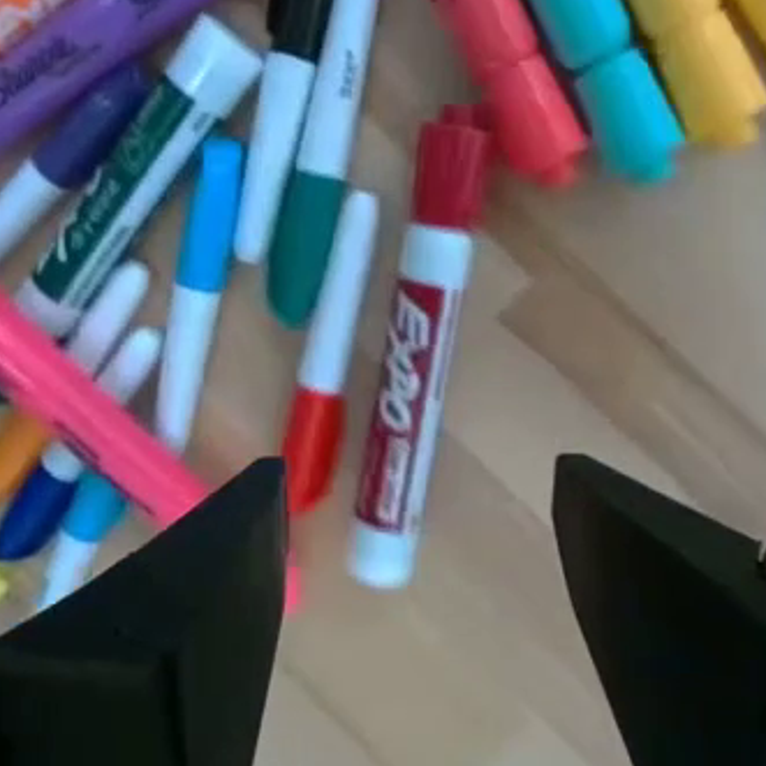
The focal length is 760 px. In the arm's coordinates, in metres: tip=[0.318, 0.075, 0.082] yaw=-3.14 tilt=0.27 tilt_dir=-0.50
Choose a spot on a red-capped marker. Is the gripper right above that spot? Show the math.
Red-capped marker: pixel (315, 417)
Going straight down, the gripper lands at: (490, 362)
Offset right in the picture ≈ -0.043 m
Offset up in the picture ≈ -0.015 m
Picture right, in the arm's axes = (cos(yaw), sin(yaw)) = (cos(-3.14), sin(-3.14)) = (-1.000, -0.002)
Picture up, in the arm's axes = (-sin(yaw), cos(yaw)) = (0.002, -1.000)
Move = offset right × picture right + offset up × picture up = -0.043 × (-1.000, -0.002) + (-0.015) × (0.002, -1.000) = (0.043, 0.015) m
Goal = tip + move = (0.318, 0.075) + (0.043, 0.015) = (0.361, 0.090) m
Distance to move = √(0.043² + 0.015²) = 0.046 m
Lined up (within 0.02 m)? 0.046 ≥ 0.02, so no
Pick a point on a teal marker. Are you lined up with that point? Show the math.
Teal marker: pixel (584, 28)
Going straight down, the gripper lands at: (490, 362)
Offset right in the picture ≈ 0.018 m
Offset up in the picture ≈ 0.077 m
Picture right, in the arm's axes = (cos(yaw), sin(yaw)) = (cos(-3.14), sin(-3.14)) = (-1.000, -0.002)
Picture up, in the arm's axes = (-sin(yaw), cos(yaw)) = (0.002, -1.000)
Move = offset right × picture right + offset up × picture up = 0.018 × (-1.000, -0.002) + 0.077 × (0.002, -1.000) = (-0.018, -0.077) m
Goal = tip + move = (0.318, 0.075) + (-0.018, -0.077) = (0.300, -0.002) m
Distance to move = √((-0.018)² + (-0.077)²) = 0.079 m
Lined up (within 0.02 m)? 0.079 ≥ 0.02, so no
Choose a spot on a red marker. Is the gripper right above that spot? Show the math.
Red marker: pixel (454, 142)
Going straight down, the gripper lands at: (490, 362)
Offset right in the picture ≈ -0.009 m
Offset up in the picture ≈ 0.054 m
Picture right, in the arm's axes = (cos(yaw), sin(yaw)) = (cos(-3.14), sin(-3.14)) = (-1.000, -0.002)
Picture up, in the arm's axes = (-sin(yaw), cos(yaw)) = (0.002, -1.000)
Move = offset right × picture right + offset up × picture up = -0.009 × (-1.000, -0.002) + 0.054 × (0.002, -1.000) = (0.009, -0.054) m
Goal = tip + move = (0.318, 0.075) + (0.009, -0.054) = (0.327, 0.021) m
Distance to move = √(0.009² + (-0.054)²) = 0.055 m
Lined up (within 0.02 m)? 0.055 ≥ 0.02, so no
